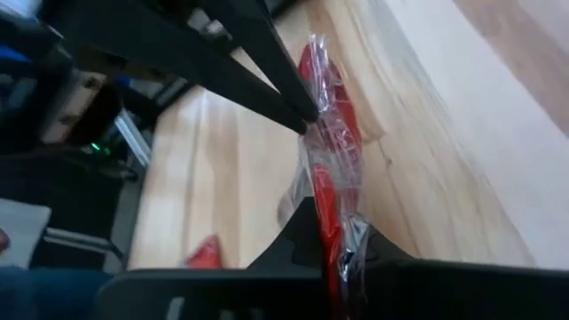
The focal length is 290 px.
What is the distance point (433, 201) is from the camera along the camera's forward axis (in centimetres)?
17.5

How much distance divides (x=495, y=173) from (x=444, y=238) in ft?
0.152

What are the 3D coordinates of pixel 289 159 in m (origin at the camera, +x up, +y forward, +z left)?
(0.003, 0.283, -0.002)

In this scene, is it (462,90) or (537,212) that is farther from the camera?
(462,90)

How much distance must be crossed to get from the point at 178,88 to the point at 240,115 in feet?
0.712

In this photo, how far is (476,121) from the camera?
179mm

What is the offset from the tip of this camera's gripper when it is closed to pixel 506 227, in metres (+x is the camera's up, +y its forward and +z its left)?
(-0.015, 0.039, -0.103)

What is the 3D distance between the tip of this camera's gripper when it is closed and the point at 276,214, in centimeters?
16.1

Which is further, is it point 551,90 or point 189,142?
point 189,142

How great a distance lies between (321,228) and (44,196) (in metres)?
2.565

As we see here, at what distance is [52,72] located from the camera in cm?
11.6

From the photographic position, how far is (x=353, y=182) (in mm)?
90

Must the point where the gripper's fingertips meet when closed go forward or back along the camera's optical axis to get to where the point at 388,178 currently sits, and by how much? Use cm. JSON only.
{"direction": "forward", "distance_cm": 9.3}

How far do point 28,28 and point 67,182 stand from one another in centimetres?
259.0

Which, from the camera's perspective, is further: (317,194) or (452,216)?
(452,216)

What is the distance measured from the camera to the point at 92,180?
232.5 centimetres

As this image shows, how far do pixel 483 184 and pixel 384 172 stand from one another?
0.061 metres

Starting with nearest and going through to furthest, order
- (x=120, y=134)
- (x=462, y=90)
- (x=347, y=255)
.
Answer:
(x=347, y=255) < (x=462, y=90) < (x=120, y=134)

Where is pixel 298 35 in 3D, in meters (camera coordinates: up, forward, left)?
(0.160, 0.361, -0.014)

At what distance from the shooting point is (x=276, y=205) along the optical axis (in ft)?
0.888

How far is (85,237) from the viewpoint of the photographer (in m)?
2.071

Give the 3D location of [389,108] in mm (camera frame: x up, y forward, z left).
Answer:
(43, 229, -82)

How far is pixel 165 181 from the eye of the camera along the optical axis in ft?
1.445

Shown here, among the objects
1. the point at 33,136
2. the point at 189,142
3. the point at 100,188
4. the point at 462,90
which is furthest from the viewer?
the point at 100,188

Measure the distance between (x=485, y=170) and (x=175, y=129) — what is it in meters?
0.453

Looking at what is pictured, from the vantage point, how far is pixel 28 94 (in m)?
0.118

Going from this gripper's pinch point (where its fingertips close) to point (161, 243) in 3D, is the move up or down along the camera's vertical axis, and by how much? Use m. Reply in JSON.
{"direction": "down", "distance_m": 0.088}
